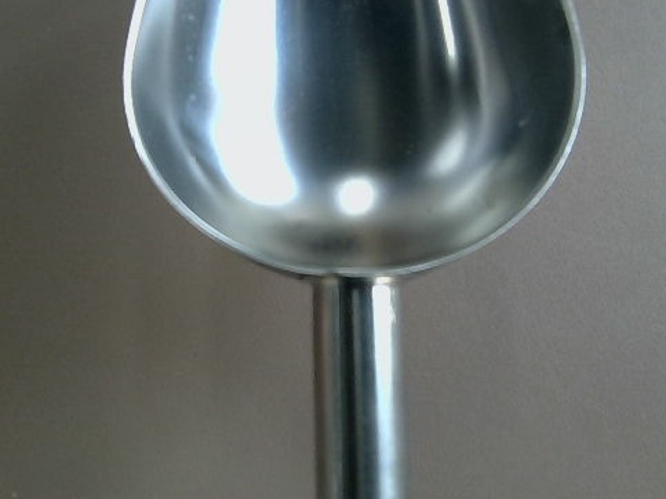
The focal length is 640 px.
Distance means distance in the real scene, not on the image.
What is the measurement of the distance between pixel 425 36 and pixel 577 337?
4.55 inches

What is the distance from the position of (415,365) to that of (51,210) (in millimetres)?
133

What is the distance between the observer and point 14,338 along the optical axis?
0.21m

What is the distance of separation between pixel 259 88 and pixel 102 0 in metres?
0.12

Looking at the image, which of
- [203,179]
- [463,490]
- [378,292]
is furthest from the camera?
[463,490]

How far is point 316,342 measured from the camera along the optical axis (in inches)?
4.30

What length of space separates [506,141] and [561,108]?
0.049ft

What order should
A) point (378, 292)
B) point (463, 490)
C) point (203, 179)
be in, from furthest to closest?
point (463, 490) → point (203, 179) → point (378, 292)

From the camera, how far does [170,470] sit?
0.20 m

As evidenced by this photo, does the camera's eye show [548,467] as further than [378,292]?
Yes

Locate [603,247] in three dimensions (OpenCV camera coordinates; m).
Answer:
(0.088, -0.001, 0.213)

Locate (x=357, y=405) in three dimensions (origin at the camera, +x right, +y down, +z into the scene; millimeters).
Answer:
(4, 25, 102)

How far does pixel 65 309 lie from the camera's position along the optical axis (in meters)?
0.21

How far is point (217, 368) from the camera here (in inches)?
8.21

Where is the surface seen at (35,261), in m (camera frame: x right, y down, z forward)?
(-0.101, 0.004, 0.212)

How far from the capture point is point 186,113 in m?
0.14

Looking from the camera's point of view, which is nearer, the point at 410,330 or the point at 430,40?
the point at 430,40

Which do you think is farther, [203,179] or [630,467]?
[630,467]

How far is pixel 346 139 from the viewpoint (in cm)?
14.1

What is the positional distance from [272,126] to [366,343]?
2.28 inches

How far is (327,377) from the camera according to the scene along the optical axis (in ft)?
0.35

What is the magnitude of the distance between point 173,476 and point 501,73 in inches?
6.12

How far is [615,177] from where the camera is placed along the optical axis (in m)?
0.21
